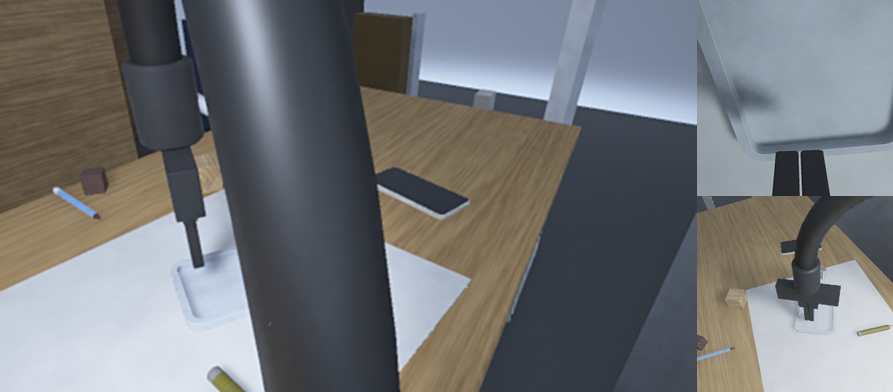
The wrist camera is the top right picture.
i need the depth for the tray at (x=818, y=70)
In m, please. 0.108 m
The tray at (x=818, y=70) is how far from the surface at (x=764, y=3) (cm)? 4.3 cm
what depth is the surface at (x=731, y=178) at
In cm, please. 16.6 cm
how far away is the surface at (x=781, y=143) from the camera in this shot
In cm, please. 13.9 cm
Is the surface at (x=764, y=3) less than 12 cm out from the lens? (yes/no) yes
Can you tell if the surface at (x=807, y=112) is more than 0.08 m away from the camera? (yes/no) yes
